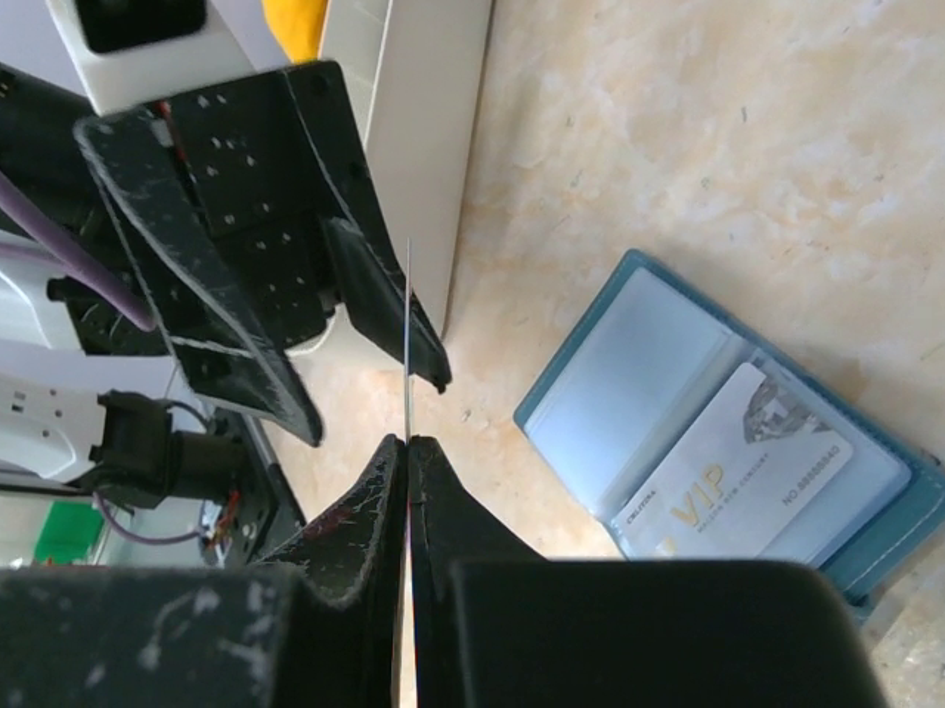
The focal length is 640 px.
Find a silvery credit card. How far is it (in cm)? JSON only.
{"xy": [758, 456], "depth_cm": 22.3}
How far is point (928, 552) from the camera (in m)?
0.192
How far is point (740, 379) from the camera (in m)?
0.238
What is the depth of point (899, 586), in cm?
19.5
